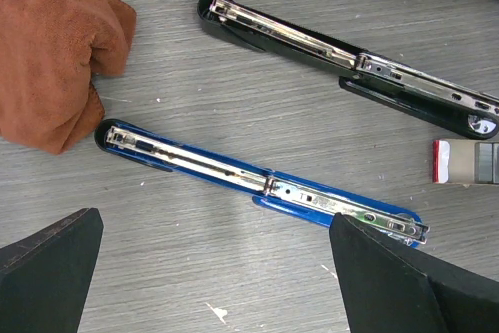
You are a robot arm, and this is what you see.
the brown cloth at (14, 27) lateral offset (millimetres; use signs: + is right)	-132
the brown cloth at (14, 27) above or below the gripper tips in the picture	above
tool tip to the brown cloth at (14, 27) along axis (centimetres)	15.1
